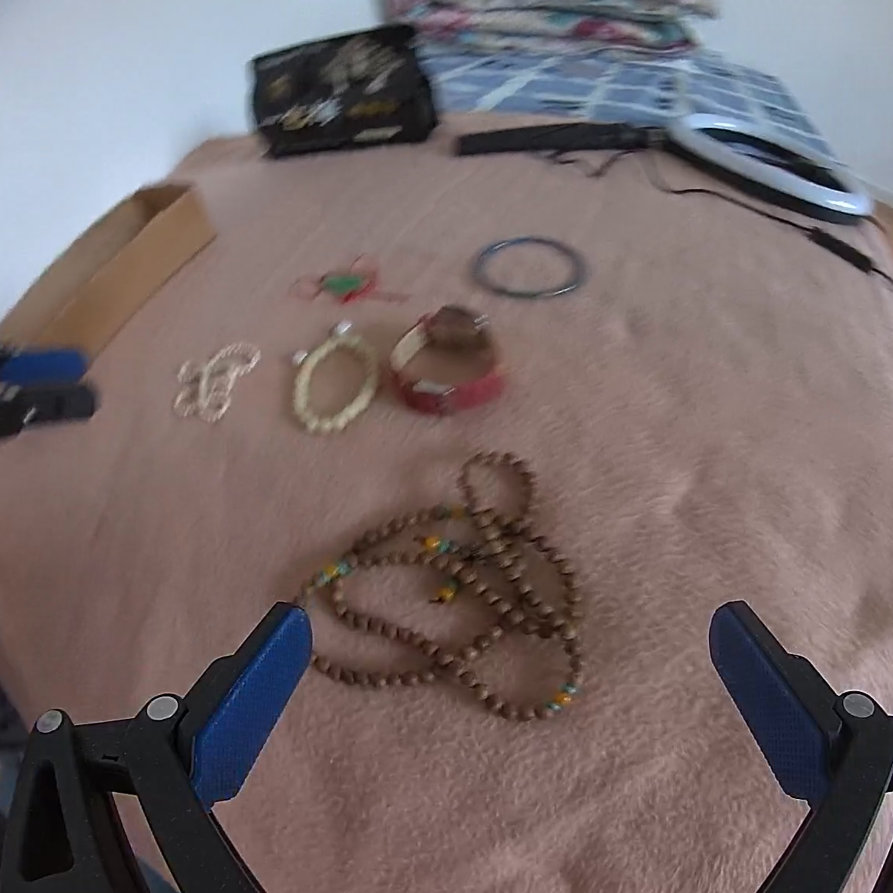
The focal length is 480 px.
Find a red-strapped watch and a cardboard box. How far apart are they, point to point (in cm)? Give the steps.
Red-strapped watch: at (454, 329), depth ~ 24.0 cm
Cardboard box: at (142, 242), depth ~ 28.2 cm
Difference in the image plane ~ 31.2 cm
Depth difference = 28.2 - 24.0 = 4.2 cm
Distance = sqrt(difference in the image plane**2 + depth difference**2) = sqrt(31.2**2 + 4.2**2) = 31.5 cm
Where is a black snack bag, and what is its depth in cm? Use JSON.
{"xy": [360, 88], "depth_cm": 38.1}
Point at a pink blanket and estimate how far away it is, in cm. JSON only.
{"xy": [728, 419], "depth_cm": 22.5}
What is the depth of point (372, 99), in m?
0.390
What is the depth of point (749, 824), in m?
0.132
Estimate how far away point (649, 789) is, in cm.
14.5
